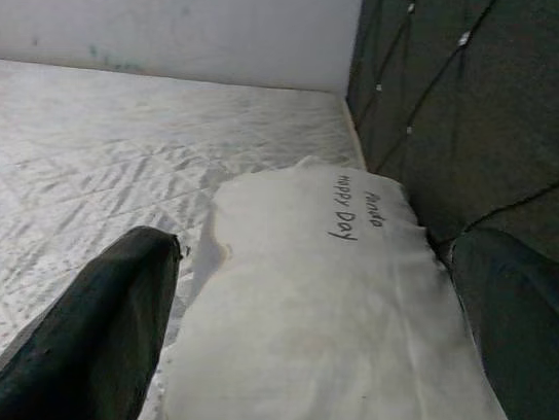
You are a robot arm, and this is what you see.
The bed at [68, 171] is how far from pixel [76, 324]? 88.3 cm
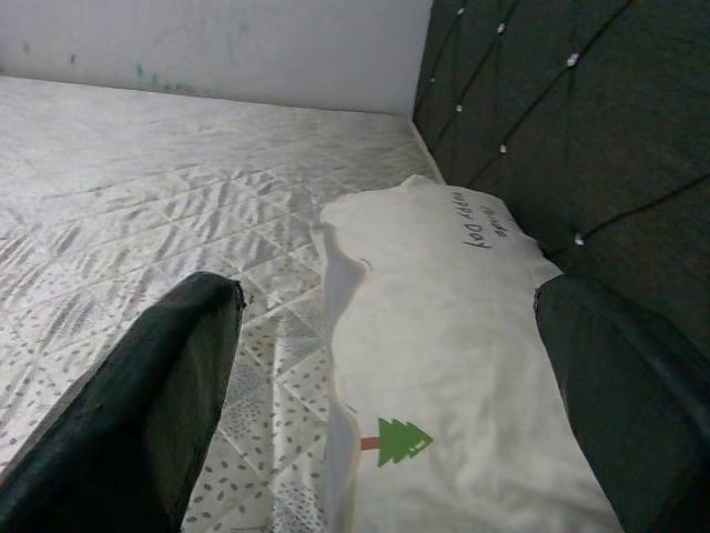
Pixel [572, 349] is how far from the pillow at [444, 333]? 34.6 cm
